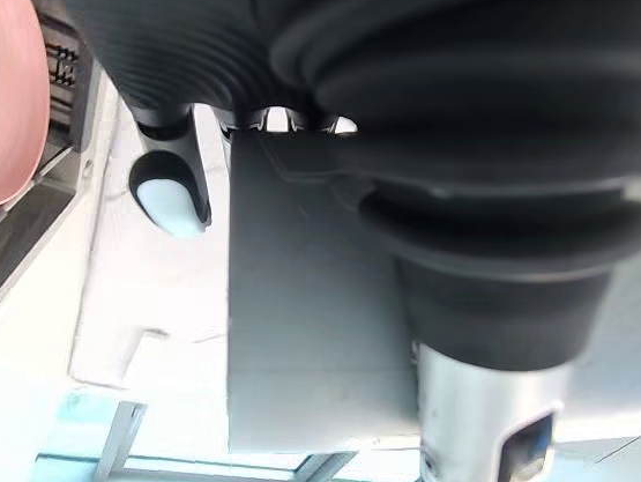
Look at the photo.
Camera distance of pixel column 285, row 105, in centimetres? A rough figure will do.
9 centimetres

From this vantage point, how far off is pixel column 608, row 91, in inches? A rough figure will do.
2 inches

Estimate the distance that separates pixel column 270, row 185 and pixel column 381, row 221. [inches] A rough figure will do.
1 inch

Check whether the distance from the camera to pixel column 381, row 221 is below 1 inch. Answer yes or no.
no

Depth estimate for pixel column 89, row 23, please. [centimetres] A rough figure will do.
7 centimetres

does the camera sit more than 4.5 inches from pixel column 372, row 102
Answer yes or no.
no

